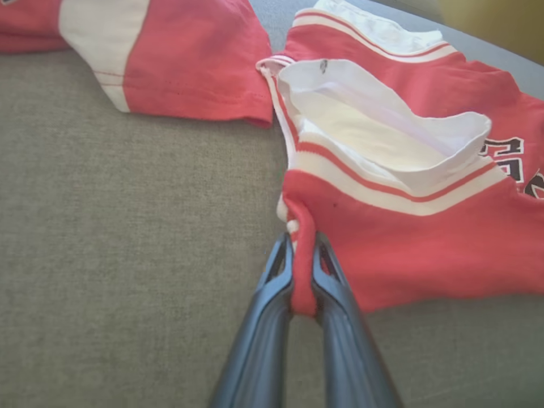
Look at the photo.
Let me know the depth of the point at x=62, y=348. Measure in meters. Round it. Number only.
0.11

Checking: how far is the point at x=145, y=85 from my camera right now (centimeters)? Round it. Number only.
15

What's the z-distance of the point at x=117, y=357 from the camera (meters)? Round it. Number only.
0.11

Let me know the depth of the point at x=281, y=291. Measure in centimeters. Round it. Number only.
8

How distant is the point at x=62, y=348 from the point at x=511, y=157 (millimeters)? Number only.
292

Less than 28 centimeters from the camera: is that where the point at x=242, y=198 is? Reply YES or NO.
YES

